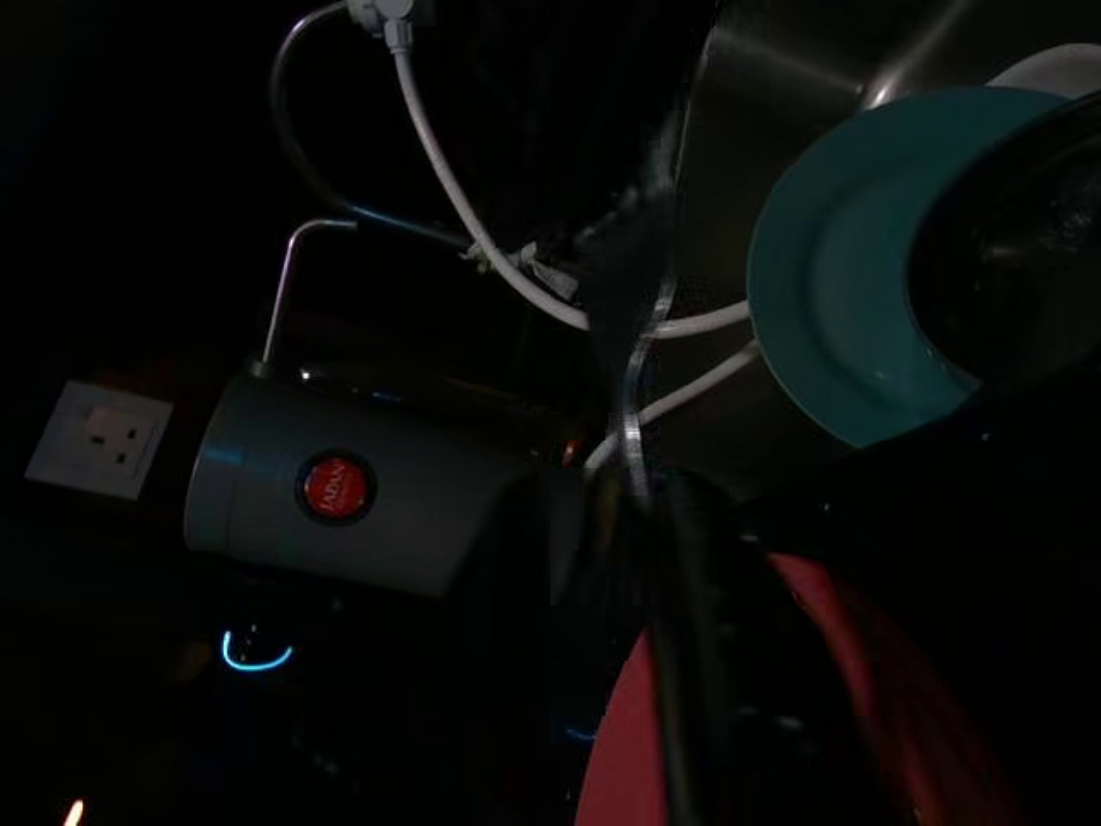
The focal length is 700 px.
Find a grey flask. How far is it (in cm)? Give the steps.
Pixel: (355, 499)
Endpoints: (336, 578), (379, 407)
Apparent span = √((379 − 336)² + (578 − 407)²) = 176 px
True span ≈ 11.4 cm
Distance = focal length × true span ÷ apparent span = 700 × 11.4 ÷ 176 = 45.3 cm
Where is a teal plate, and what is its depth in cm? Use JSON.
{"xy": [833, 293], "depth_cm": 36.3}
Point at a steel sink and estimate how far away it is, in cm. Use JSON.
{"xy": [807, 105], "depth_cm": 54.0}
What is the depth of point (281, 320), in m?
0.460
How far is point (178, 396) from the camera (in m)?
0.529
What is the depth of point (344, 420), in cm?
45.4
